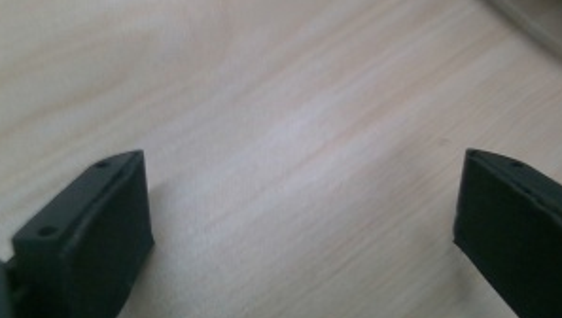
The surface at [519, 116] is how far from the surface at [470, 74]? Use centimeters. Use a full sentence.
Measured in 3D, the distance from the surface at [470, 74] to the surface at [519, 116] is 2.0 centimetres.
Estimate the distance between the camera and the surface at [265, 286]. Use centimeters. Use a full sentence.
Measured from the camera, the surface at [265, 286] is 10.2 centimetres away.
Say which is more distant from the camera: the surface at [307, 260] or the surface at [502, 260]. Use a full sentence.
Out of the surface at [307, 260] and the surface at [502, 260], the one further from the camera is the surface at [307, 260].
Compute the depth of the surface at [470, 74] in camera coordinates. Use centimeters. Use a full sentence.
The surface at [470, 74] has a depth from the camera of 13.5 centimetres.
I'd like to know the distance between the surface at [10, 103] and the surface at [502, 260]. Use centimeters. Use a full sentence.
In the real scene, the surface at [10, 103] and the surface at [502, 260] are separated by 12.9 centimetres, point to point.
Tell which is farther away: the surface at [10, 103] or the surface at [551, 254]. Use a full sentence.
Between the surface at [10, 103] and the surface at [551, 254], the object deeper in the scene is the surface at [10, 103].
